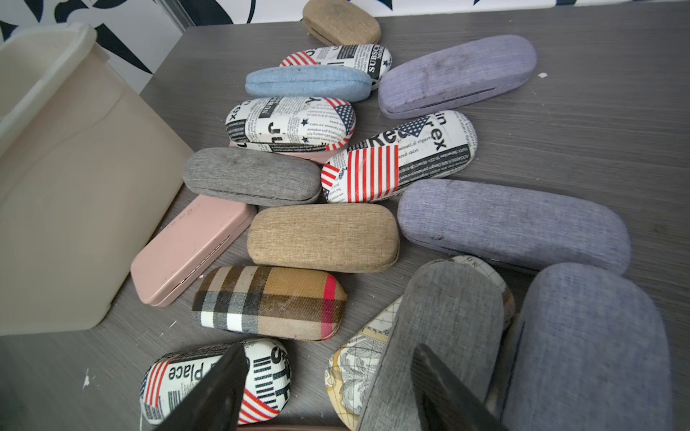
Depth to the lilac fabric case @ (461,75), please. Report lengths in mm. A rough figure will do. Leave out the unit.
249
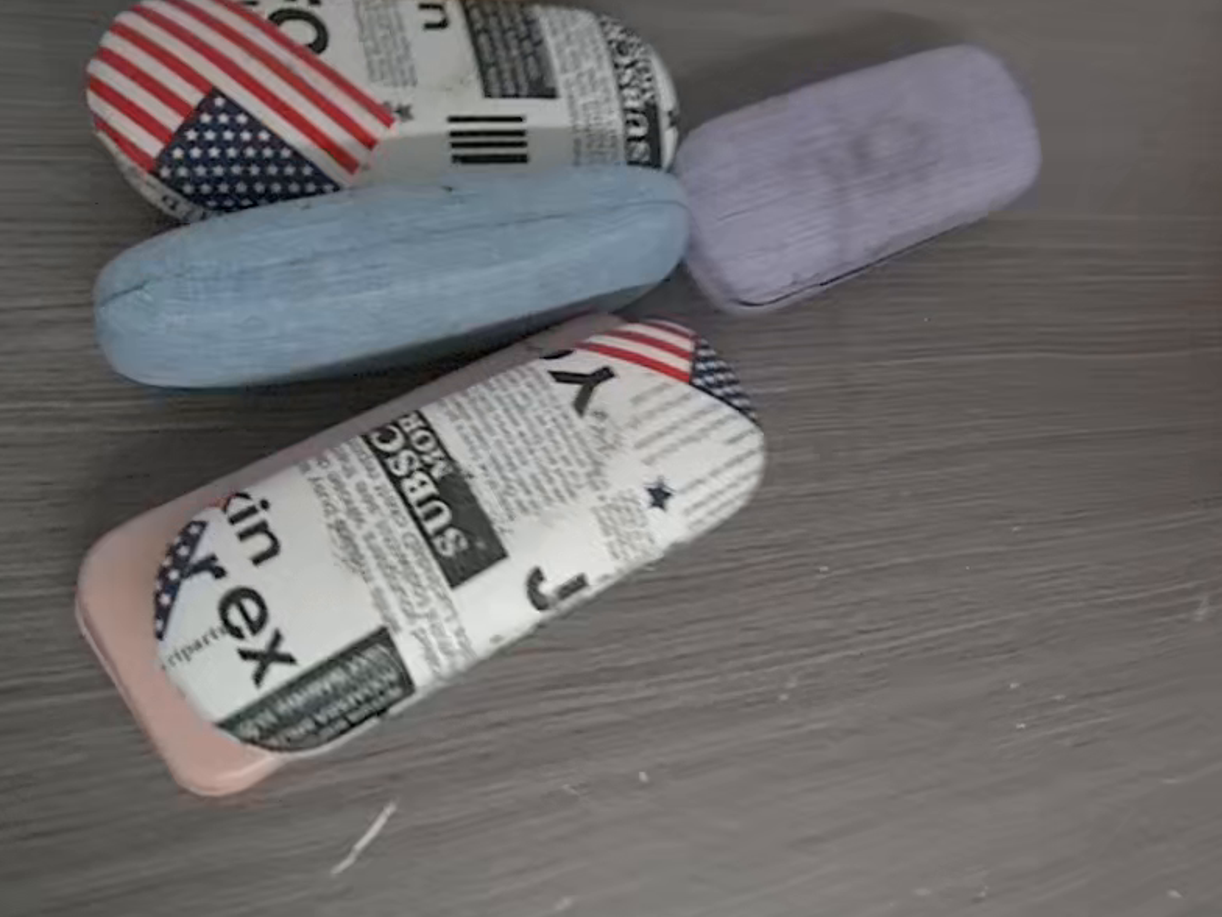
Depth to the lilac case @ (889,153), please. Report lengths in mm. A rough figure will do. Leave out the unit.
370
